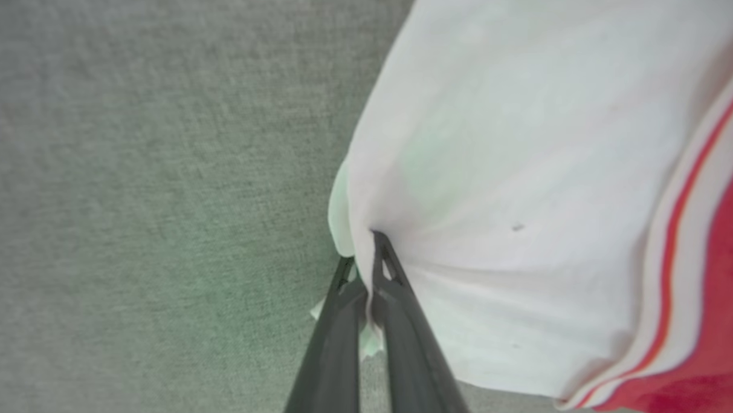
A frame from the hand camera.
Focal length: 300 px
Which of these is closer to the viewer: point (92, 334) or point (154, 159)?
Point (154, 159)
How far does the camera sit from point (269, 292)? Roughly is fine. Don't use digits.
Eight centimetres
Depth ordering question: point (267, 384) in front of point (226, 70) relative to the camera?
No
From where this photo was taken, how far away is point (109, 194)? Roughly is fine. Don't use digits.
Seven centimetres
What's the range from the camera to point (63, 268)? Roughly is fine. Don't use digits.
Eight centimetres
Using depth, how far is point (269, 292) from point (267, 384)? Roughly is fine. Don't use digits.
Four centimetres
